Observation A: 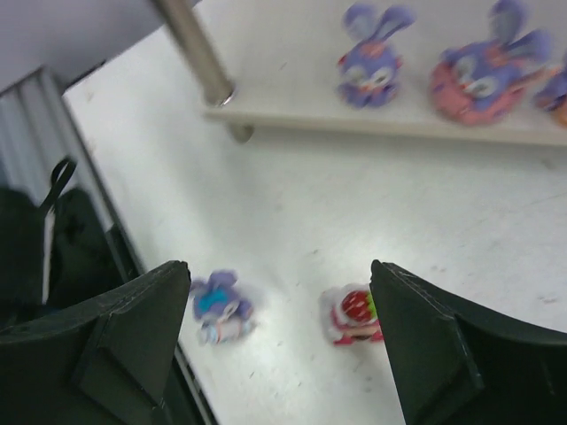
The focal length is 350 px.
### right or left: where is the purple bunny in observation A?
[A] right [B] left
A

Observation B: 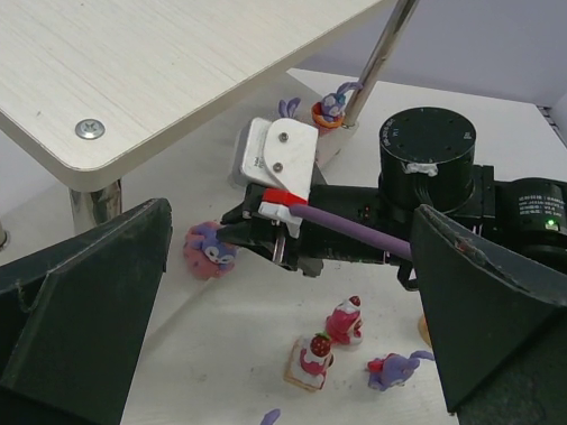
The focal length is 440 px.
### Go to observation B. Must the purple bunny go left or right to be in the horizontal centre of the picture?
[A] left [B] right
A

